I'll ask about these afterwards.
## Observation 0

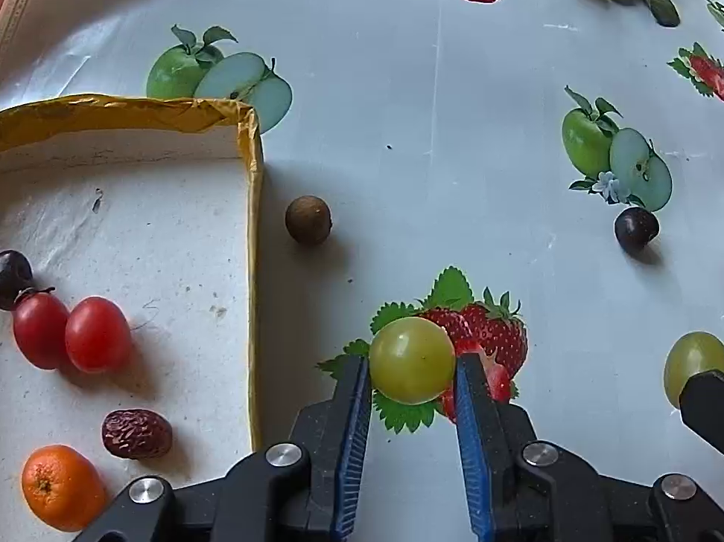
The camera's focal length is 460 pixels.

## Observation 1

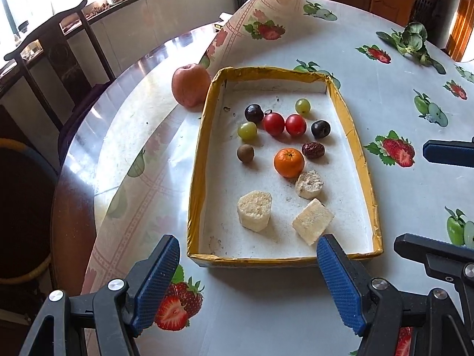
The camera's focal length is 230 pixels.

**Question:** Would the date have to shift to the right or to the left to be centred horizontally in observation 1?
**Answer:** Left

